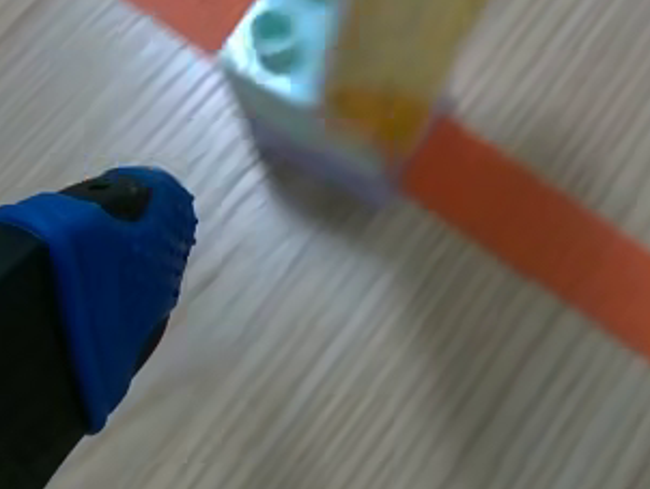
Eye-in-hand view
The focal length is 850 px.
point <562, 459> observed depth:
16.3 cm
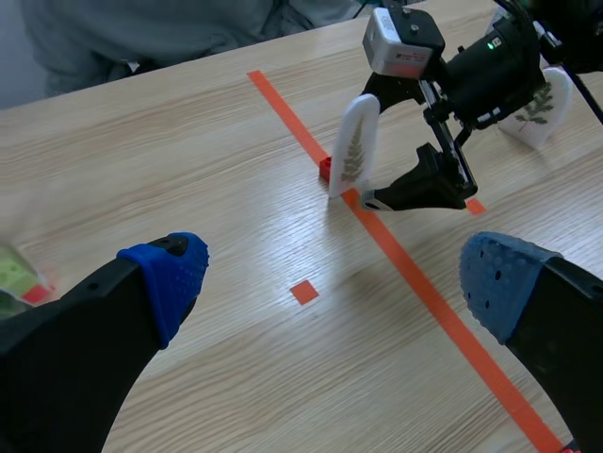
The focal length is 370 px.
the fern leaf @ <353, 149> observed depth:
35.2 cm
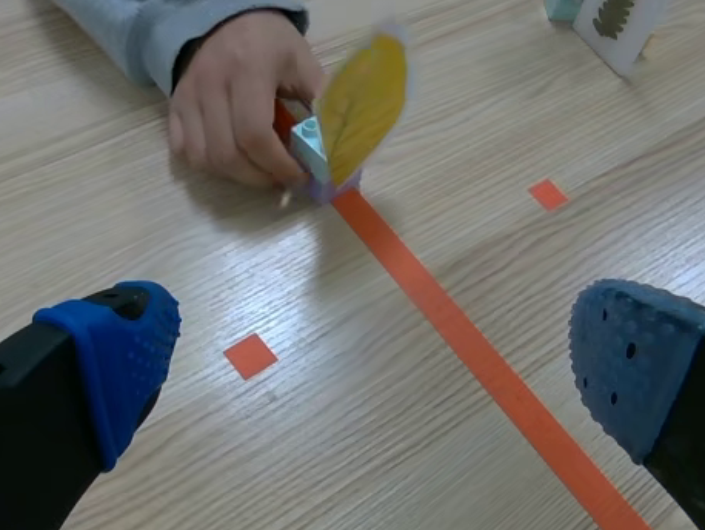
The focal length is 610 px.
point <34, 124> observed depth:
37.0 cm
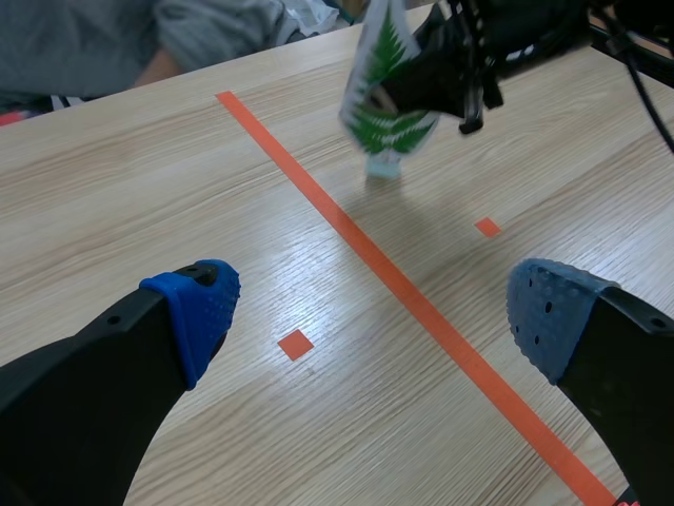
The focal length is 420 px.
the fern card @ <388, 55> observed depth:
29.5 cm
